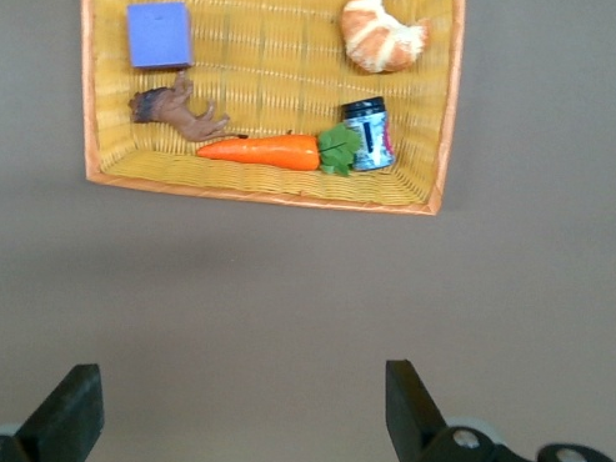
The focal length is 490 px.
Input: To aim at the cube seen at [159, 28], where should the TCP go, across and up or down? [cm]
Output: Left by 10.9 cm; up by 19.1 cm.
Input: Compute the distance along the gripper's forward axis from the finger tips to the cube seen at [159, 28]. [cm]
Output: 36.2 cm.
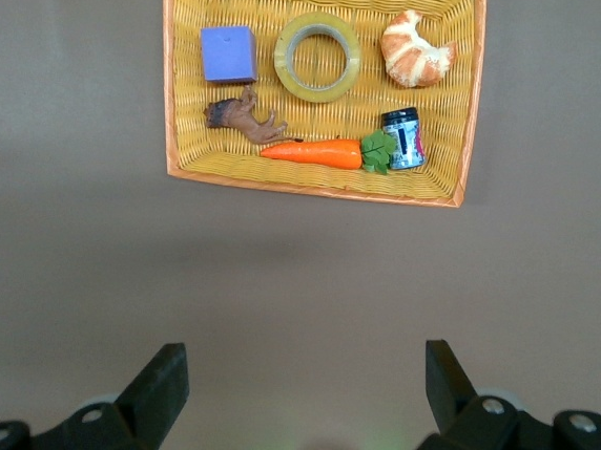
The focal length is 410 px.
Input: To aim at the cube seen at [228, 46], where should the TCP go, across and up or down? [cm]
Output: Left by 11.7 cm; up by 21.0 cm.
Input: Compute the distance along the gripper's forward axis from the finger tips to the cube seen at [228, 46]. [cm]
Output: 36.8 cm.
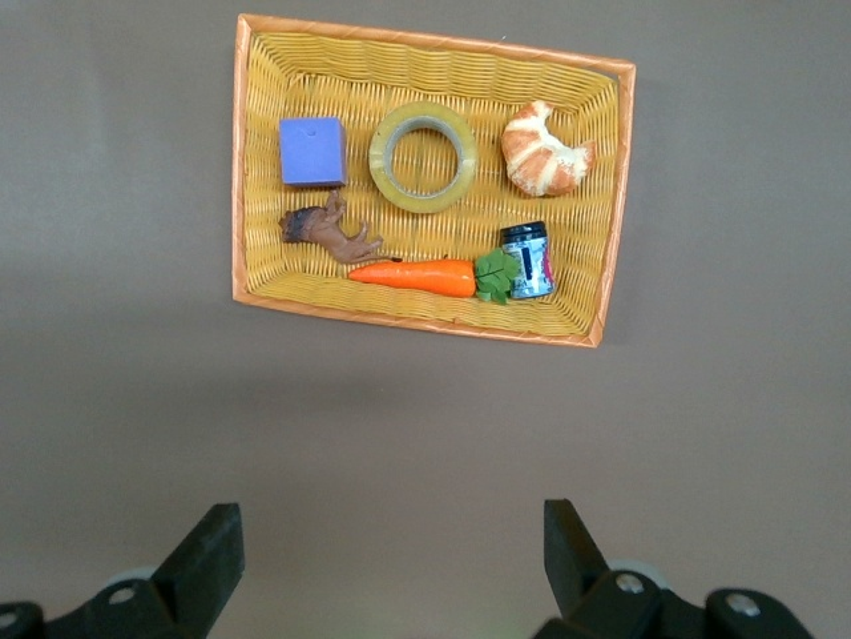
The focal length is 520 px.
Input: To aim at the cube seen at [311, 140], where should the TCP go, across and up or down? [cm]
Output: Left by 10.3 cm; up by 19.9 cm.
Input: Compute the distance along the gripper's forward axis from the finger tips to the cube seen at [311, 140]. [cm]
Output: 37.7 cm.
